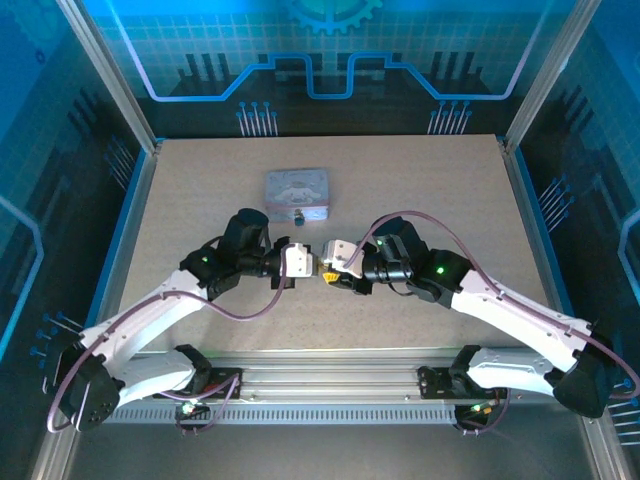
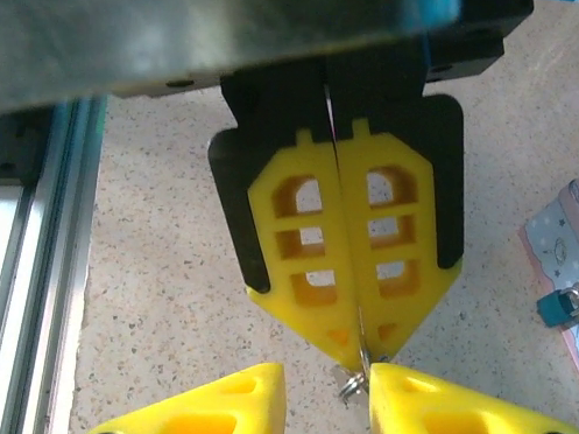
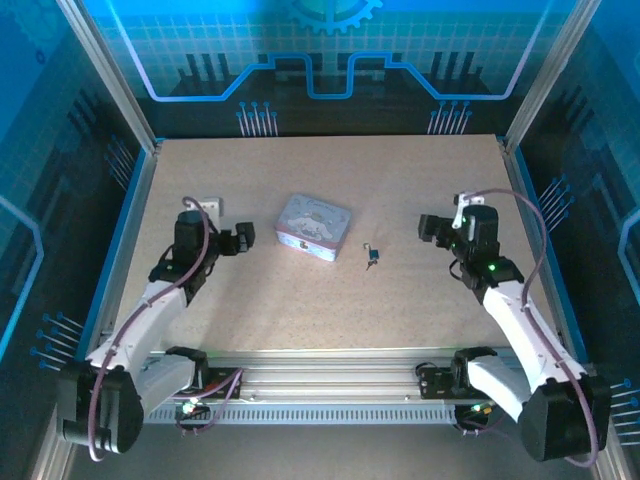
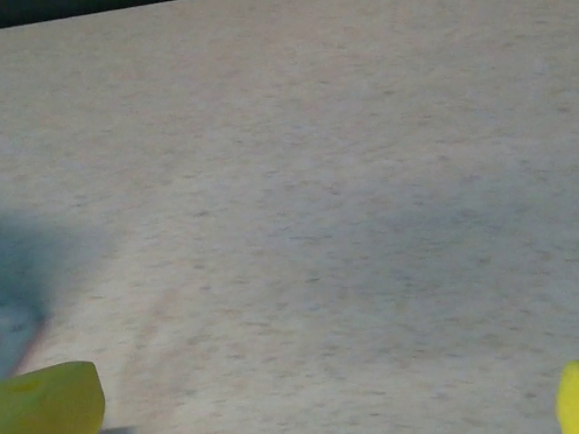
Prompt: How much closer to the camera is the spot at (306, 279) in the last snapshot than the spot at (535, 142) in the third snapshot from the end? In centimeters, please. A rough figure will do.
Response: 17 cm

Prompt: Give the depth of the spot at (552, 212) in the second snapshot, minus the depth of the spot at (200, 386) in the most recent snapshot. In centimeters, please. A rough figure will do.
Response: 8 cm

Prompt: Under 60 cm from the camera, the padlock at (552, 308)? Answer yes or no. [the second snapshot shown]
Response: yes

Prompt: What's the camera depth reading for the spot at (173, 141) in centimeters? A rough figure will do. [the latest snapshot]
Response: 39 cm

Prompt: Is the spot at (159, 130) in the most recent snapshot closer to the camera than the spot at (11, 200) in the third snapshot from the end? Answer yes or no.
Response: no

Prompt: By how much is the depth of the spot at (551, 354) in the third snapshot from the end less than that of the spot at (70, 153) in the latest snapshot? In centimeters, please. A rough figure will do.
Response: 6 cm

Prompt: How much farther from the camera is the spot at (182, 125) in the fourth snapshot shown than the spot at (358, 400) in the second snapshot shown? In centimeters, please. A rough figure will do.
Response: 9 cm

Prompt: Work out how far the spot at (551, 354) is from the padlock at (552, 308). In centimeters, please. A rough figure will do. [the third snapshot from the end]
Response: 4 cm

